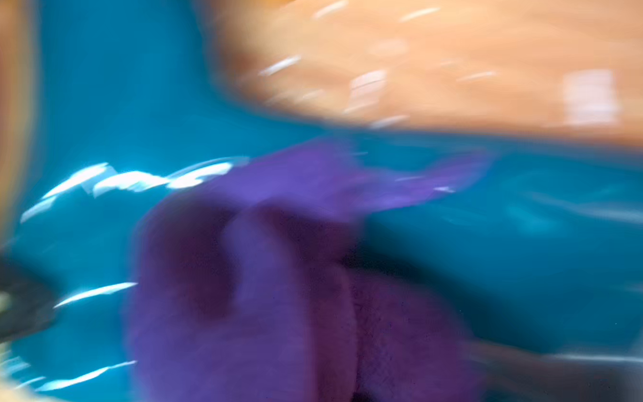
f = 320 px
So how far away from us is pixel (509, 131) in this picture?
17.3 centimeters
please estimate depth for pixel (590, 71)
18.0 centimeters
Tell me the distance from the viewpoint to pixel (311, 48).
19.8 centimeters
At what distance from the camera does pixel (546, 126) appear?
17.3 centimeters
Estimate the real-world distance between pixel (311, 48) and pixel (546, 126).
12.9 centimeters
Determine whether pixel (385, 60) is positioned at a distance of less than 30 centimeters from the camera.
Yep
